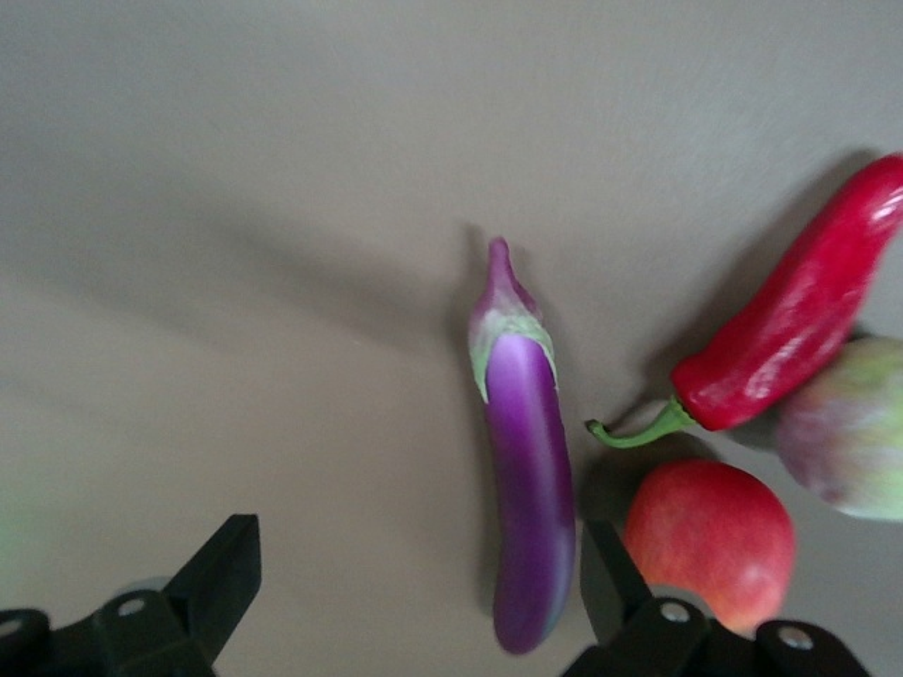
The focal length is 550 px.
In a photo editor, should I drag the chili located at (792, 330) left or right to bring it horizontally closer to the eggplant?
Options: right | left
left
If this photo were rotated a quarter turn counterclockwise, would the eggplant end up above or below the chili located at (792, 330)?
Options: below | above
below
If the image is revealed gradually from the bottom up, which of the eggplant or the chili located at (792, 330) appears first?
Options: the chili | the eggplant
the eggplant
